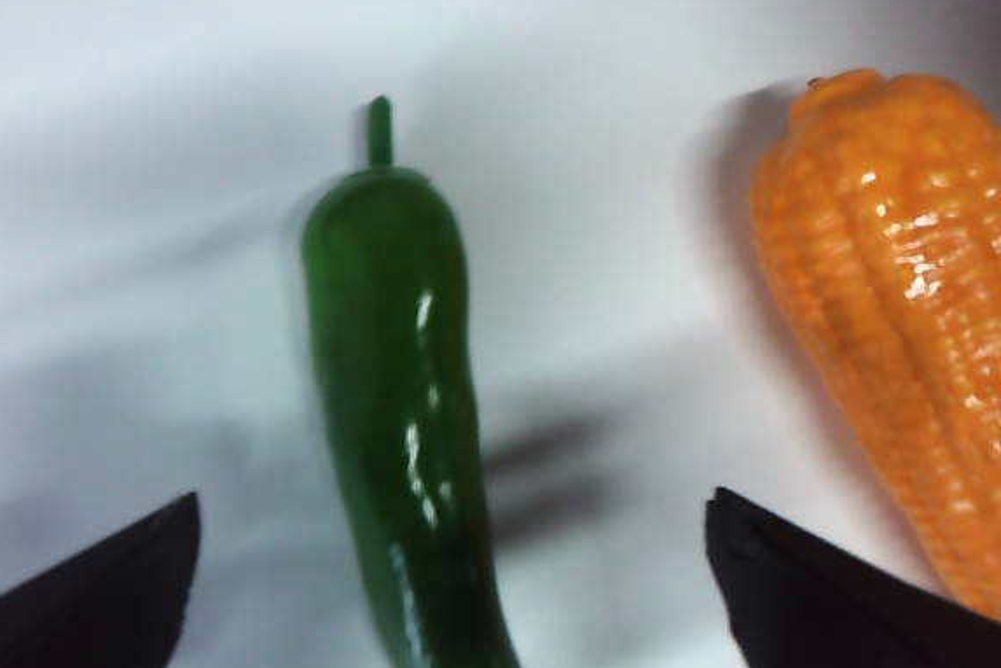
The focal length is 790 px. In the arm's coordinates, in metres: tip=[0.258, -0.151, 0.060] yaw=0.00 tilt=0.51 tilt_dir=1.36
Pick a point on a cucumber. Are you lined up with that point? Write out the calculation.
Cucumber: at (409, 445)
Going straight down, the gripper lands at: (447, 514)
Offset right in the picture ~ -0.007 m
Offset up in the picture ~ 0.012 m
Picture right, in the arm's axes = (cos(yaw), sin(yaw)) = (cos(0.00), sin(0.00)) = (1.000, 0.000)
Picture up, in the arm's axes = (-sin(yaw), cos(yaw)) = (0.000, 1.000)
Move = offset right * picture right + offset up * picture up = -0.007 * (1.000, 0.000) + 0.012 * (0.000, 1.000) = (-0.007, 0.012) m
Goal = tip + move = (0.258, -0.151) + (-0.007, 0.012) = (0.251, -0.139) m
Length of the move = sqrt((-0.007)**2 + 0.012**2) = 0.014 m
Lined up (within 0.02 m)? 0.014 < 0.02, so yes
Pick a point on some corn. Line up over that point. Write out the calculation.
Corn: at (897, 305)
Going straight down, the gripper lands at: (447, 514)
Offset right in the picture ~ 0.081 m
Offset up in the picture ~ 0.036 m
Picture right, in the arm's axes = (cos(yaw), sin(yaw)) = (cos(0.00), sin(0.00)) = (1.000, 0.000)
Picture up, in the arm's axes = (-sin(yaw), cos(yaw)) = (0.000, 1.000)
Move = offset right * picture right + offset up * picture up = 0.081 * (1.000, 0.000) + 0.036 * (0.000, 1.000) = (0.081, 0.036) m
Goal = tip + move = (0.258, -0.151) + (0.081, 0.036) = (0.339, -0.115) m
Length of the move = sqrt(0.081**2 + 0.036**2) = 0.089 m
Lined up to begin with (within 0.02 m)? 0.089 >= 0.02, so no
